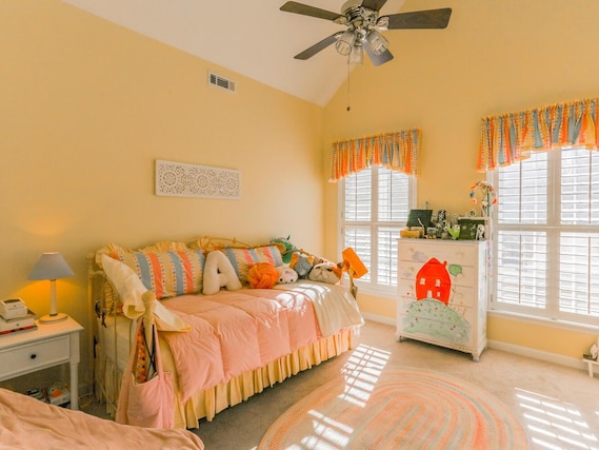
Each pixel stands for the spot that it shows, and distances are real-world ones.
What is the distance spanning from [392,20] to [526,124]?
5.61 feet

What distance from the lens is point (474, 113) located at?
338cm

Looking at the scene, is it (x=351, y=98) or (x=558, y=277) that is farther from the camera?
(x=351, y=98)

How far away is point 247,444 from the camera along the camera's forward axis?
74.2 inches

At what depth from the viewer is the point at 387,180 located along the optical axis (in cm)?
406

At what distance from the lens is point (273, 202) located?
3968 millimetres

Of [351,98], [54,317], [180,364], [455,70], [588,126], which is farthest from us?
[351,98]

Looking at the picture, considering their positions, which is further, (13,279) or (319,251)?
(319,251)

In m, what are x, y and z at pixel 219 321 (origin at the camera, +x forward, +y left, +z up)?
(2.08, 0.52, -0.62)

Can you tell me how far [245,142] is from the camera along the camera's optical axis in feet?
12.0

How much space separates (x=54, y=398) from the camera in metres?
2.06

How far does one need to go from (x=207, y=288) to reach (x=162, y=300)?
367 millimetres

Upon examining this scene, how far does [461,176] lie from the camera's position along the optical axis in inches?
137

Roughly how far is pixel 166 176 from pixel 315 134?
230 centimetres

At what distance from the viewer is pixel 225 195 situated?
344 centimetres

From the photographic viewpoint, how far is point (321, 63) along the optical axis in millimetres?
4008

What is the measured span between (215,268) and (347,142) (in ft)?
8.19

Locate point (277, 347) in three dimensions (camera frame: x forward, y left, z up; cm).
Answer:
(235, 16, -88)

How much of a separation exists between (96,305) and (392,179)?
10.9 feet

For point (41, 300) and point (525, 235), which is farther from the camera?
point (525, 235)

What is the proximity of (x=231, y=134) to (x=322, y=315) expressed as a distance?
211 centimetres

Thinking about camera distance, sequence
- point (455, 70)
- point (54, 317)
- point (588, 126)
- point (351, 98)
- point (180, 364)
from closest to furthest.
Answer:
point (180, 364) → point (54, 317) → point (588, 126) → point (455, 70) → point (351, 98)

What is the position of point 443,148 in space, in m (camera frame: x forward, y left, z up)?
(3.59, -1.58, 0.84)
